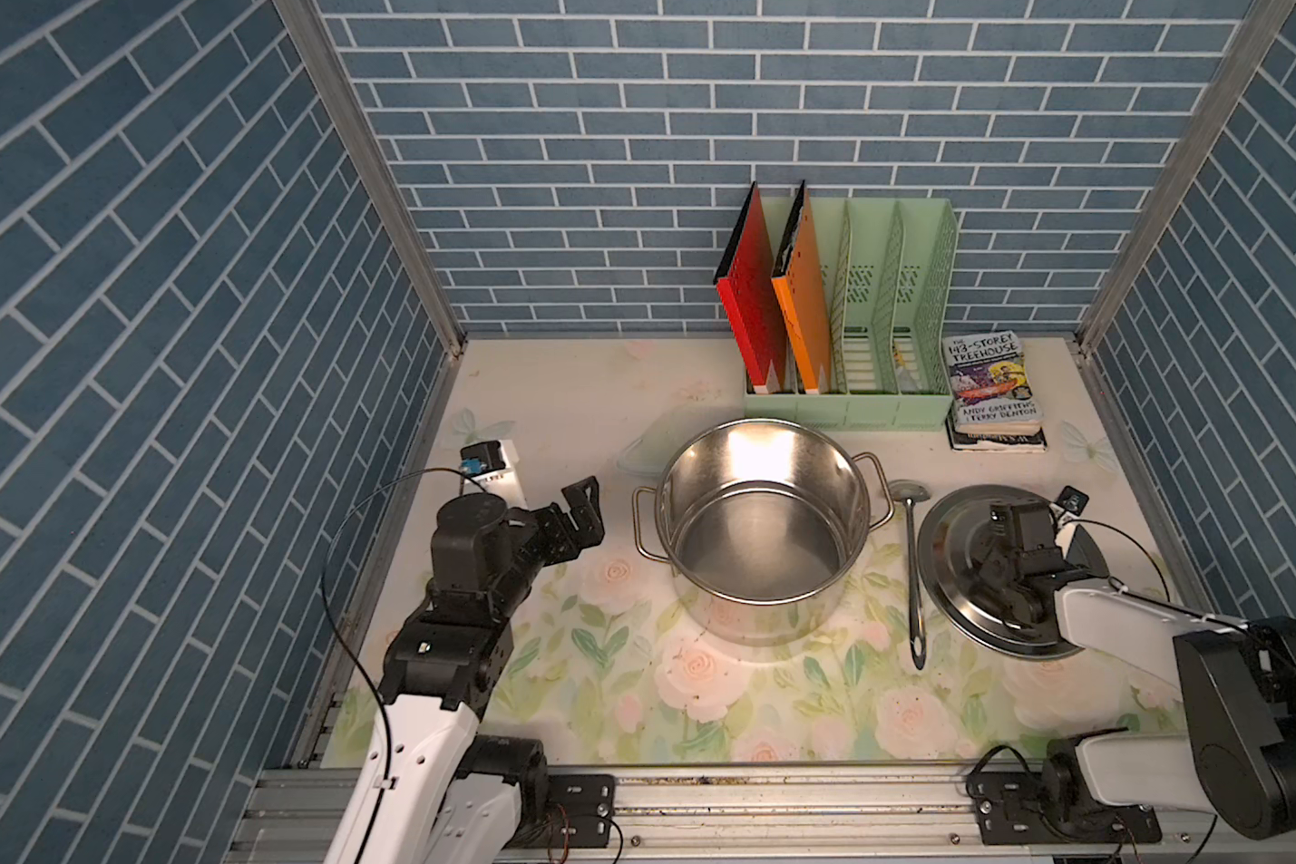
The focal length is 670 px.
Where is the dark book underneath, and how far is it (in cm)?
(1036, 438), 106.8 cm
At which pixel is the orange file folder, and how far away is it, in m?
(795, 274), 0.905 m
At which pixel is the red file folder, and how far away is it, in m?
(745, 277), 0.902 m
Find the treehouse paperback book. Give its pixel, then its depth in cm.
(992, 395), 108.6 cm
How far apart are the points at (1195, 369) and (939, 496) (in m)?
0.418
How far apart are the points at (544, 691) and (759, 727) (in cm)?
27.1
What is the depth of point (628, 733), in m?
0.805
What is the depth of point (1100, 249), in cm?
113.6
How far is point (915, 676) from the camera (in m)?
0.852
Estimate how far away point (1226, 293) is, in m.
0.925
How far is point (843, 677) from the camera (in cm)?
85.0
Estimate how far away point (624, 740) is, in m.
0.802
